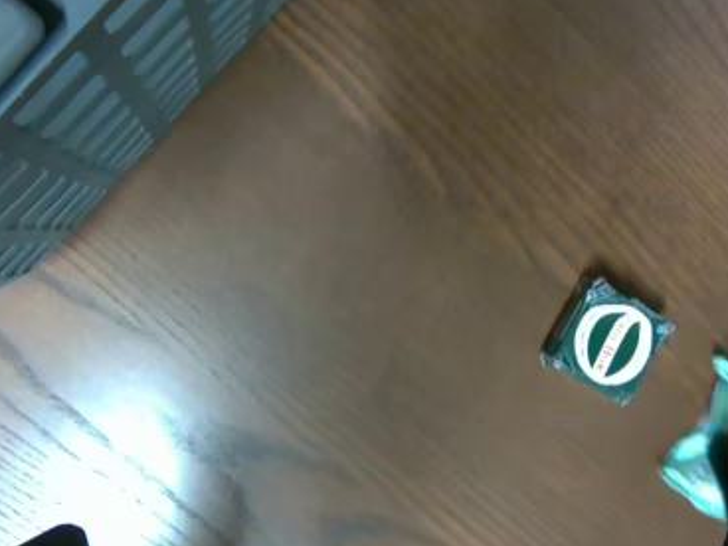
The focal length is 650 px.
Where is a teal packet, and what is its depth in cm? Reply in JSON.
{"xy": [606, 337], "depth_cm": 41.2}
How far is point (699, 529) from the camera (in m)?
0.475
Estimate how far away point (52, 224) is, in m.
0.298
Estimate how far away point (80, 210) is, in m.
0.324
